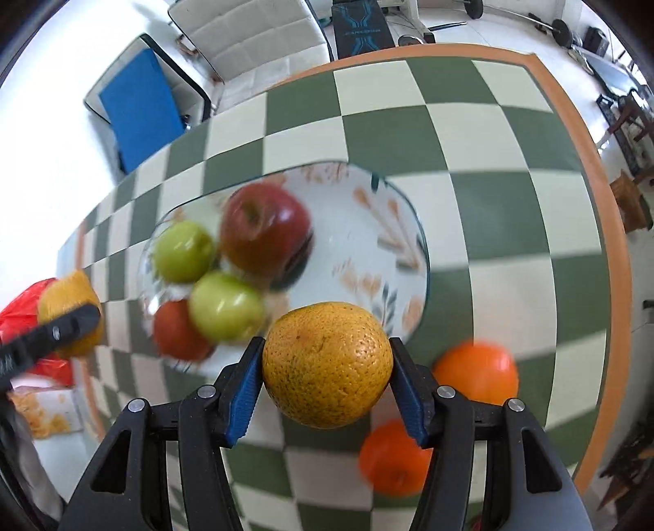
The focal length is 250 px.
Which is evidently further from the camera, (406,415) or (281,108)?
(281,108)

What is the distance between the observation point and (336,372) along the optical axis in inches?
3.39

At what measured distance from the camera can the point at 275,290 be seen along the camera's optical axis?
191 mm

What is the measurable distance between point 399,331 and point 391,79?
0.232 m

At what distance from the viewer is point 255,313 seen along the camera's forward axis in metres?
0.154

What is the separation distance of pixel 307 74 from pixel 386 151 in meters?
0.160

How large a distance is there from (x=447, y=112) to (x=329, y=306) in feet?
0.660

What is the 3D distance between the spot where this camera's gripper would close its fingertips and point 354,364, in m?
0.043

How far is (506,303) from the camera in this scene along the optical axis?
148 mm

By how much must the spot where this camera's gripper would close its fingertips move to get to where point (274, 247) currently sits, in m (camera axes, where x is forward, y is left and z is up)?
(0.010, 0.029, 0.054)

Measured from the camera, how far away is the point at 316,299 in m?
0.181

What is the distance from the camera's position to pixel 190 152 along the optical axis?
24.9 centimetres

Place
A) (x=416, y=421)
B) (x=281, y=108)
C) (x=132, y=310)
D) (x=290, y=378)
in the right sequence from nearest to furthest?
(x=416, y=421) < (x=290, y=378) < (x=281, y=108) < (x=132, y=310)

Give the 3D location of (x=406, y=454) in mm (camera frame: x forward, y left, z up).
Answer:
(122, -51, -110)

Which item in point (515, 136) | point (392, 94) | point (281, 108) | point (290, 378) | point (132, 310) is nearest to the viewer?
point (290, 378)

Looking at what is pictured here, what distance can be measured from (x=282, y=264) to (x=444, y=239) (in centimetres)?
11.4

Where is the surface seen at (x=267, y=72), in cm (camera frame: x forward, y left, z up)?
(61.5, 19.2, 68.4)

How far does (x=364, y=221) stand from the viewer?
173mm

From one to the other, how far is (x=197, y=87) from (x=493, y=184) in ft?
3.311

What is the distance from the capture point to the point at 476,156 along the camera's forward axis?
0.160 metres

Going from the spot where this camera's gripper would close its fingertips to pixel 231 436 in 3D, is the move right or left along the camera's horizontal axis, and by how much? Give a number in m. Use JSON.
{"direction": "left", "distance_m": 0.030}

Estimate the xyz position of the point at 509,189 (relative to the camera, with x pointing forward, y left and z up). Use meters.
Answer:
(0.151, -0.146, 0.070)

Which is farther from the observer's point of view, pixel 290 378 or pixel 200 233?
pixel 200 233

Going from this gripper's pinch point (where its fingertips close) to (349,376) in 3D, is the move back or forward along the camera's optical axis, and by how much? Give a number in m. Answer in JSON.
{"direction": "back", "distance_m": 0.043}

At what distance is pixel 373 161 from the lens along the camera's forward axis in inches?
7.26

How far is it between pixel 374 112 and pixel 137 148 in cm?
87.6

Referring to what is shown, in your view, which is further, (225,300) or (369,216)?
(369,216)
